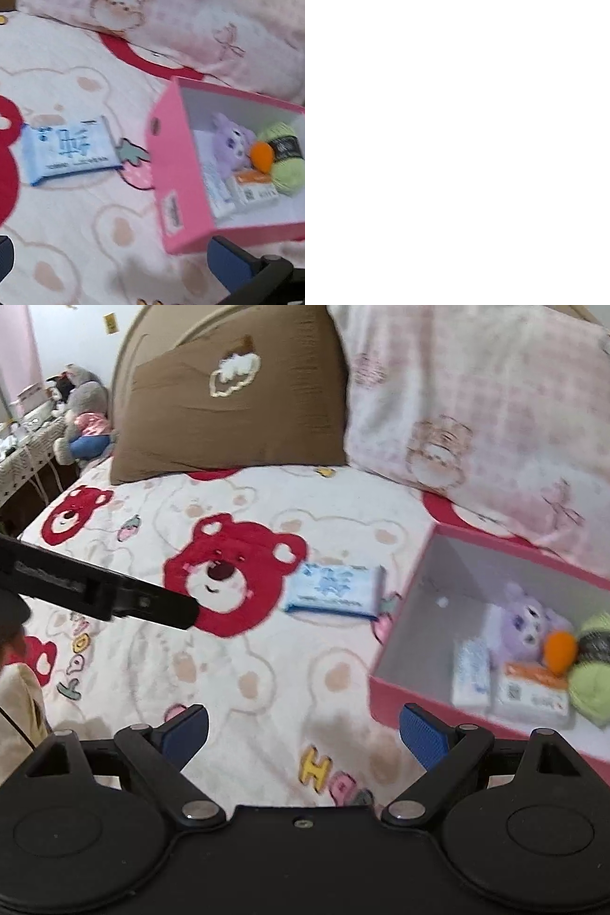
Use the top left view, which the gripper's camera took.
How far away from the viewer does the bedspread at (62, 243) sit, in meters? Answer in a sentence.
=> Along the camera's viewing axis, the bedspread at (62, 243) is 0.349 meters out.
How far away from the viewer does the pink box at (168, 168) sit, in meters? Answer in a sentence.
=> Along the camera's viewing axis, the pink box at (168, 168) is 0.384 meters out.
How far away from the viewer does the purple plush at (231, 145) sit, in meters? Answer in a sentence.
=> Along the camera's viewing axis, the purple plush at (231, 145) is 0.454 meters out.
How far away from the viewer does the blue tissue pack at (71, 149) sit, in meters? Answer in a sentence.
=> Along the camera's viewing axis, the blue tissue pack at (71, 149) is 0.395 meters out.
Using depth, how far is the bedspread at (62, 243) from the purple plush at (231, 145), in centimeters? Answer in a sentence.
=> The bedspread at (62, 243) and the purple plush at (231, 145) sit about 29.1 centimeters from each other.
